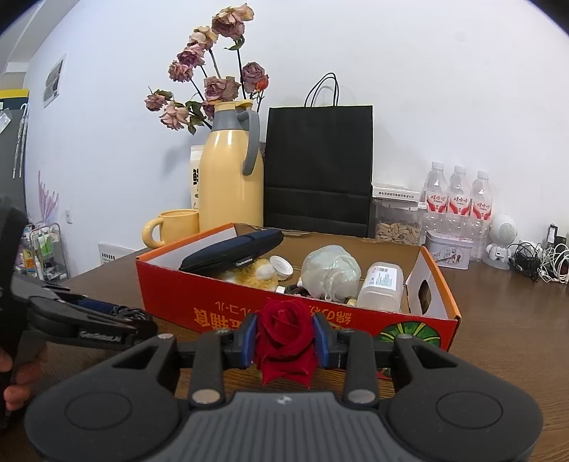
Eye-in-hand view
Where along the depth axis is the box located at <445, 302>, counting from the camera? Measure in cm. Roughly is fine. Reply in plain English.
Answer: From where the picture was taken, the box located at <445, 302> is about 21 centimeters away.
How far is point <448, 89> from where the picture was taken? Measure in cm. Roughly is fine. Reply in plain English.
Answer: From the lens, point <448, 89> is about 49 centimeters away.
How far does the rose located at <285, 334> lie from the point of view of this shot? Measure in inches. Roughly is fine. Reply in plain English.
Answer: The camera is separated from the rose located at <285, 334> by 5 inches.
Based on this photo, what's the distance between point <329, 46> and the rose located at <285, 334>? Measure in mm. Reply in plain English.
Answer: The distance of point <329, 46> from the rose located at <285, 334> is about 762 millimeters.
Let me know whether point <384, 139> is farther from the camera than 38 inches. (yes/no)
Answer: no
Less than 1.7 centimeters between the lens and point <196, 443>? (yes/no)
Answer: no
